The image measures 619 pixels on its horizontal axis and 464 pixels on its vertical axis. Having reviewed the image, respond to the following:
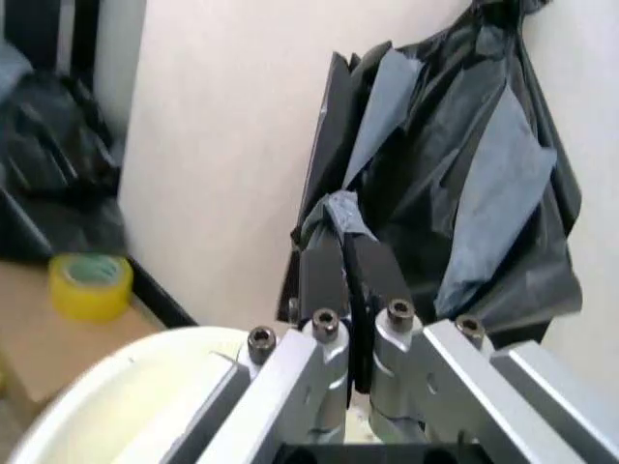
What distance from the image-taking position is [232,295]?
586 mm

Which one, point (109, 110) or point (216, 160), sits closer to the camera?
point (216, 160)

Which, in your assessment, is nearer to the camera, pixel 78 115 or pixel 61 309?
pixel 61 309

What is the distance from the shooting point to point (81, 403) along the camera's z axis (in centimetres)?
19.1

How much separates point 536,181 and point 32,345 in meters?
0.66

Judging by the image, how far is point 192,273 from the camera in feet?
2.06

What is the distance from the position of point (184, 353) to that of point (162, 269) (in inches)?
17.78

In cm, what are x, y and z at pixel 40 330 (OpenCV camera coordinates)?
(-41.1, 11.2, 47.7)

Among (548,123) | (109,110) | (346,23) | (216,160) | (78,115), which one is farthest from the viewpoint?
(109,110)

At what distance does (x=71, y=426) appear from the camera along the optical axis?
0.603 feet

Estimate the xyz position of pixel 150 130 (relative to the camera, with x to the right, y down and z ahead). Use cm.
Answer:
(-32.4, -16.0, 64.6)

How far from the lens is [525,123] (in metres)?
0.30

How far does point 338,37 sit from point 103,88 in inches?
34.71

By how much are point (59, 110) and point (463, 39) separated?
2.708ft

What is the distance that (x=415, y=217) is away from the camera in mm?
351

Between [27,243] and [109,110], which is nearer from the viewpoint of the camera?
[27,243]

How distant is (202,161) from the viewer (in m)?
0.59

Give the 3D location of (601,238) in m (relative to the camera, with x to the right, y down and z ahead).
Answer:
(0.318, 0.004, 0.335)

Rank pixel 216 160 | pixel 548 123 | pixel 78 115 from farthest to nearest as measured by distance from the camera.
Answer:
pixel 78 115
pixel 216 160
pixel 548 123

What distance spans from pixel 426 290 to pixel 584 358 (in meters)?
0.19

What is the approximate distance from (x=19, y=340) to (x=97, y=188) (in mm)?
337

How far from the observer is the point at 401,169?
358 mm

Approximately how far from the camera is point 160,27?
608mm
